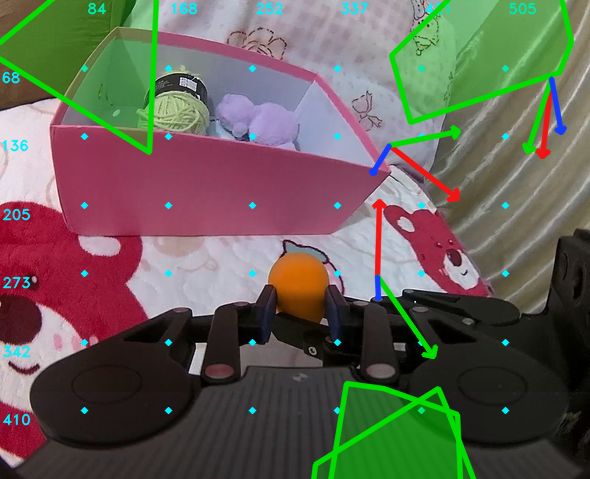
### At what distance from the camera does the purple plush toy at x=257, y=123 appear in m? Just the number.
0.297

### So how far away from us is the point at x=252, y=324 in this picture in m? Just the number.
0.098

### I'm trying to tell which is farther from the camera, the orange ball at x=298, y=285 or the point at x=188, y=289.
point at x=188, y=289

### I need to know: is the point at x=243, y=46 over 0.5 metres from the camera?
No

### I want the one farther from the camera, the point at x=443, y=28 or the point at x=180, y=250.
point at x=443, y=28

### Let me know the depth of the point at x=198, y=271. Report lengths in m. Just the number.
0.217

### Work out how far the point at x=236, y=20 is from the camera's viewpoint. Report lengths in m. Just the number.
0.286

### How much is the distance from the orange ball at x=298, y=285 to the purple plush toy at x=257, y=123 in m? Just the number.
0.212

